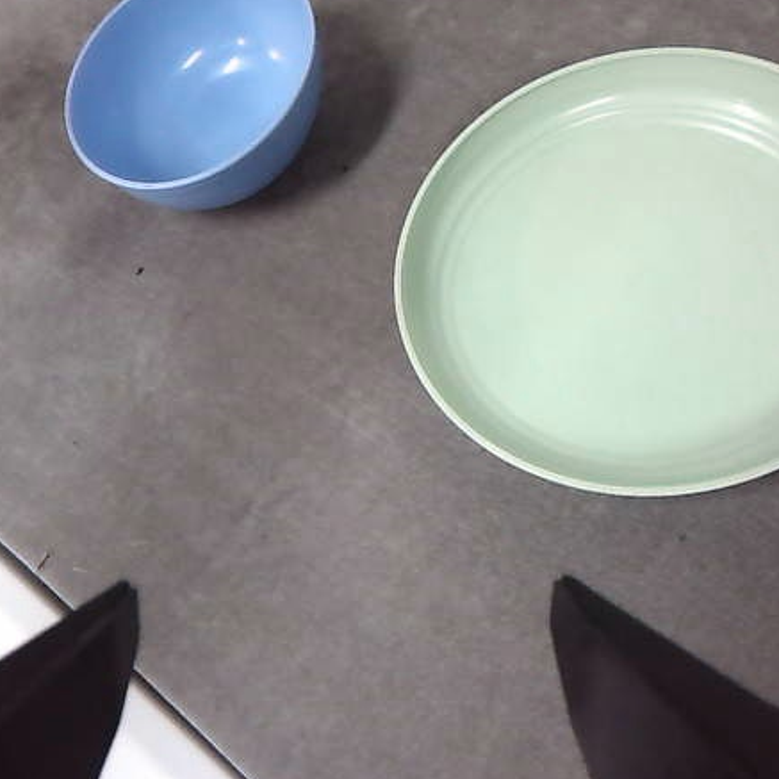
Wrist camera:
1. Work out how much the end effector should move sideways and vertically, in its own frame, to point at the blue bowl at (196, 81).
Left 8.4 cm, then up 8.2 cm.
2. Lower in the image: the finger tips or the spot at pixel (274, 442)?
The finger tips.
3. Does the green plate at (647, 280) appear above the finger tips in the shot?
Yep.
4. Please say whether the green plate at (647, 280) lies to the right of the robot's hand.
Yep.
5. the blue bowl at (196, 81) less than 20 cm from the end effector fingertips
Nope.
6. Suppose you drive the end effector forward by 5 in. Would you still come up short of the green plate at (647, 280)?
Yep.
